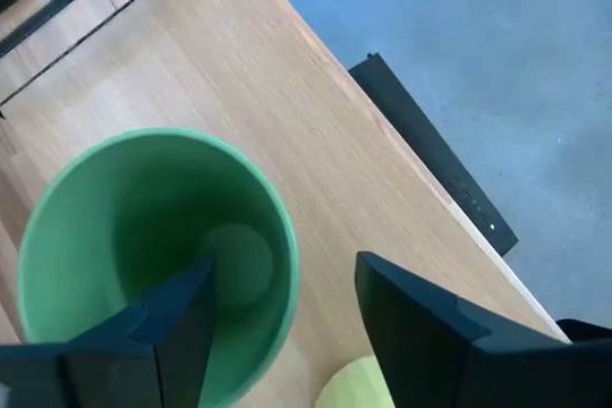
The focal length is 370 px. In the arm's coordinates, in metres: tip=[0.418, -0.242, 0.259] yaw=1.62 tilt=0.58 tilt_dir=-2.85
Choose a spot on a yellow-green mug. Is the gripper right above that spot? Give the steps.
Yellow-green mug: pixel (359, 384)
Where the gripper would land: (304, 275)
Gap right in the image: about 0.030 m
Gap up in the image: about -0.063 m
Image right, in the arm's axes = (cos(yaw), sin(yaw)) = (cos(1.62), sin(1.62)) = (-0.049, 0.999)
Image up, in the arm's axes = (-sin(yaw), cos(yaw)) = (-0.999, -0.049)
Move = gap right * image right + gap up * image up = 0.030 * (-0.049, 0.999) + (-0.063) * (-0.999, -0.049) = (0.061, 0.033) m
Target = tip + move = (0.418, -0.242) + (0.061, 0.033) = (0.479, -0.209) m
Length of the move = sqrt(0.061^2 + 0.033^2) = 0.069 m
Lined up (within 0.02 m)? 0.069 >= 0.02, so no
